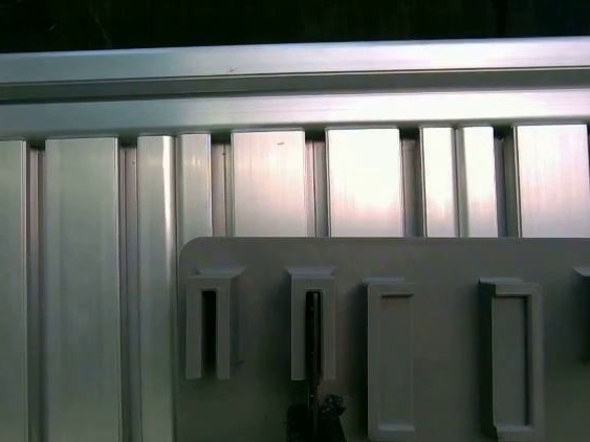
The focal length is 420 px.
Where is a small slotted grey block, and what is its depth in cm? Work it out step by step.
Pixel: (511, 338)
Endpoints: (511, 278), (512, 441)
Apparent size = √((512 − 511)² + (441 − 278)²) = 163 px
Physical size ≈ 6.0 cm
Distance from the camera = focal length × physical size ÷ apparent size = 420 × 6.0 ÷ 163 = 15.5 cm
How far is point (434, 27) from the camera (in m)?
0.988
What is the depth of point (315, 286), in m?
0.150
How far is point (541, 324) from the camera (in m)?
0.153
